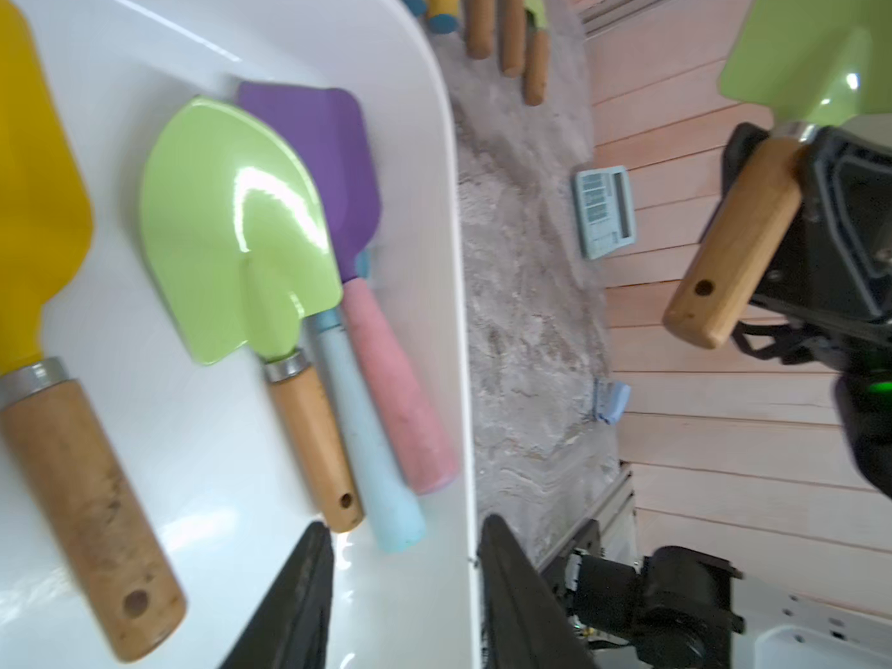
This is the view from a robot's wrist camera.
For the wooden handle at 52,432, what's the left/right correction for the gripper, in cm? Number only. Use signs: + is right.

-10.3

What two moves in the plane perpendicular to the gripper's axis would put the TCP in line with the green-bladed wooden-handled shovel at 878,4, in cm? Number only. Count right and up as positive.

17.0, 10.5

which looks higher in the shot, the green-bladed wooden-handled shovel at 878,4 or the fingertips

the green-bladed wooden-handled shovel at 878,4

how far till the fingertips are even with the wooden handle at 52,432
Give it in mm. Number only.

32

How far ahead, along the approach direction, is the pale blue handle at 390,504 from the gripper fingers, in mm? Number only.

74

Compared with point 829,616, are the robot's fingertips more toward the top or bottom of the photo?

top

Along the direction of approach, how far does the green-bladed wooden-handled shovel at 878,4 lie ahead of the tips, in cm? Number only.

12.0

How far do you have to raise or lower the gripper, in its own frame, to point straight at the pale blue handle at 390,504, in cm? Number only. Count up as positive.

-8.4

